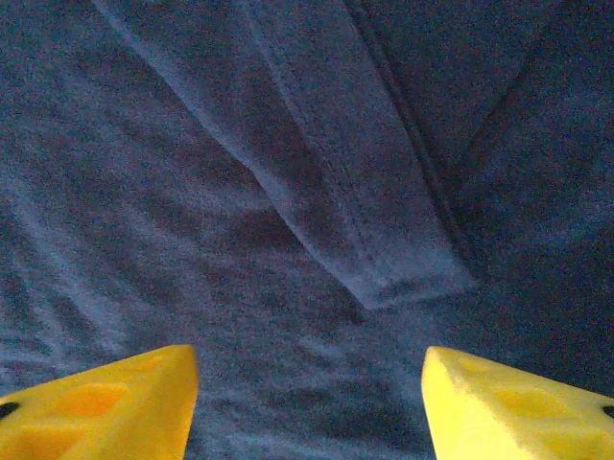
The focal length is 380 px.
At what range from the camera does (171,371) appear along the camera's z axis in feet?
0.257

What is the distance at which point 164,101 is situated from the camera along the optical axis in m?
0.119

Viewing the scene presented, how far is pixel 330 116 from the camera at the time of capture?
0.351 feet

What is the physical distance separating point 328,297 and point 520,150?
6.9 cm

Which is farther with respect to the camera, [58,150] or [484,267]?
[58,150]

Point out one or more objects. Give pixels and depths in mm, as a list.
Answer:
- doubled hem [369, 230]: 108 mm

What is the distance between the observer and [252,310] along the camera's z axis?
12.7 centimetres

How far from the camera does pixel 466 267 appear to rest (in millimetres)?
105

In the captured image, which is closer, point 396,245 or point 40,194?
point 396,245

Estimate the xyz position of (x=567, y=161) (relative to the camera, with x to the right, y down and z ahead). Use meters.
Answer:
(0.070, -0.018, 0.100)

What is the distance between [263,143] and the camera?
113mm

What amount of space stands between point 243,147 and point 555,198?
9.0 cm

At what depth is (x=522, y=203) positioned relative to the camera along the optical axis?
0.104 meters

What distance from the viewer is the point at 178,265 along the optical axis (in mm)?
130

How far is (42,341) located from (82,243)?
0.050 meters

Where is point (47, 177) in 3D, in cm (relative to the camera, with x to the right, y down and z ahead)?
(-9.2, -1.9, 13.4)

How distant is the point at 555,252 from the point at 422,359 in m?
0.050

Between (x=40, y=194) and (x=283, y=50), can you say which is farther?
(x=40, y=194)
